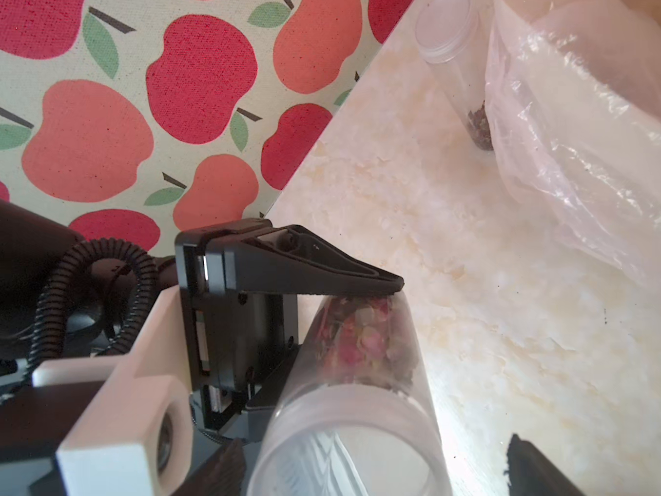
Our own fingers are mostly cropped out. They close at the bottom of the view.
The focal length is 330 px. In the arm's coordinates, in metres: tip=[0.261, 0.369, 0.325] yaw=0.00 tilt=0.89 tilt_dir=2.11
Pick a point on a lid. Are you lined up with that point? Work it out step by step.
Lid: pixel (447, 22)
Spot straight below the gripper: (531, 396)
Error right in the picture ≈ -0.009 m
Error up in the picture ≈ 0.293 m
Picture right, in the arm's axes = (cos(yaw), sin(yaw)) = (cos(0.00), sin(0.00)) = (1.000, 0.000)
Picture up, in the arm's axes = (-sin(yaw), cos(yaw)) = (0.000, 1.000)
Move = error right * picture right + error up * picture up = -0.009 * (1.000, 0.000) + 0.293 * (0.000, 1.000) = (-0.009, 0.293) m
New position = tip + move = (0.261, 0.369) + (-0.009, 0.293) = (0.252, 0.662) m
Length of the move = sqrt((-0.009)^2 + 0.293^2) = 0.293 m
Lined up (within 0.02 m)? 0.293 >= 0.02, so no
